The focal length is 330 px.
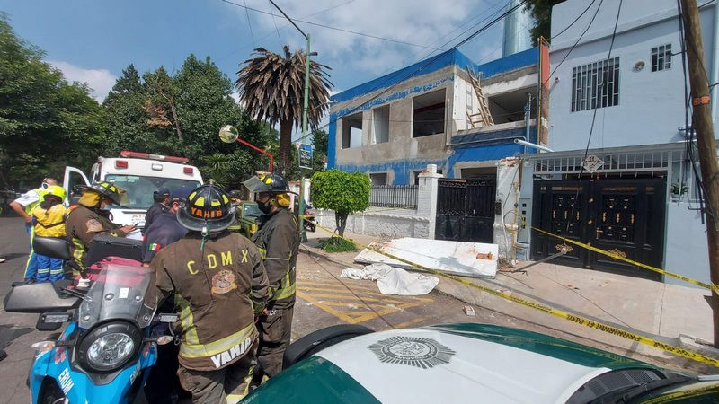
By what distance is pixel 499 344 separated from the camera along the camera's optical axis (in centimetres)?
182

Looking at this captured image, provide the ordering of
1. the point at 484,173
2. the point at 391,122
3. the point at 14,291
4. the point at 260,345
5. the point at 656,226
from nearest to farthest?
the point at 14,291, the point at 260,345, the point at 656,226, the point at 484,173, the point at 391,122

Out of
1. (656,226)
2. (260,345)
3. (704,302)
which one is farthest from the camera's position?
(656,226)

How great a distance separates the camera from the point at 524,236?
878cm

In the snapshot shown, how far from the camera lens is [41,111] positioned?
18406 millimetres

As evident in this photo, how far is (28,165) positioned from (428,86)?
92.6 feet

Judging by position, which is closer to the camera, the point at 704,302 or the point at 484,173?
the point at 704,302

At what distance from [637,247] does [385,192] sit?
7943mm

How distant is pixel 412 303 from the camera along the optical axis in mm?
5773

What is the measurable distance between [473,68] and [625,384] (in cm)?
1553

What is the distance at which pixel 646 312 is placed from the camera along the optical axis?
5367 mm

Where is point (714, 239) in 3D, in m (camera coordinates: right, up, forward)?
(3.93, -0.41, 3.70)

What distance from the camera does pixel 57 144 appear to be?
20781 mm

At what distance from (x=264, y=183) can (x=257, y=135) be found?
2107 cm

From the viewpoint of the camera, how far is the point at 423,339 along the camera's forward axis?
6.05ft

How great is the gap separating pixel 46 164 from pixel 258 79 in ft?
67.1

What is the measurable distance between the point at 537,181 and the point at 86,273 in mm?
9202

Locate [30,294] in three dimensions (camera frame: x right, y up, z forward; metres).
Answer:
(-1.90, -0.53, 1.93)

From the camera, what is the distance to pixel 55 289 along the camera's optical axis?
6.57ft

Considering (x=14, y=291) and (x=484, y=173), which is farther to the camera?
(x=484, y=173)

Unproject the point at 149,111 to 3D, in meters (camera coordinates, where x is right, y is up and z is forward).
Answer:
(-13.47, 5.80, 21.44)

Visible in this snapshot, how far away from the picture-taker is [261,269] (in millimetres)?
2320

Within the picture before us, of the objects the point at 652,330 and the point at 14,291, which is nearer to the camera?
the point at 14,291
